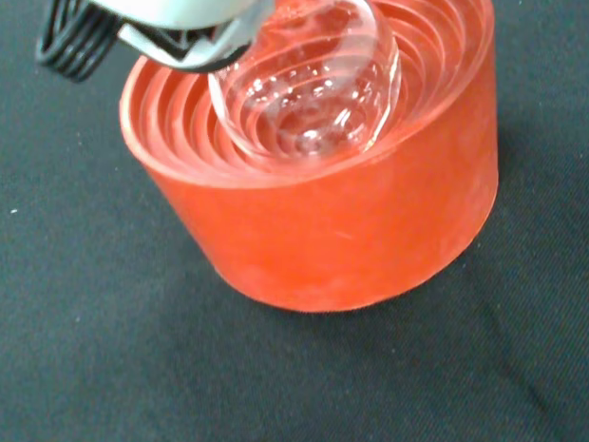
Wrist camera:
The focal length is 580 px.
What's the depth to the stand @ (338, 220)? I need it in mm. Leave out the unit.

125

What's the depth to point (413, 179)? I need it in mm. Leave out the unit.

124

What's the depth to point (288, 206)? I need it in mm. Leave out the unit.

121

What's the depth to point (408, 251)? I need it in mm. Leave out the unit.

139

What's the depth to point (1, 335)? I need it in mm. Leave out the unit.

181

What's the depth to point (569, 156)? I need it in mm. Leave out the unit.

164

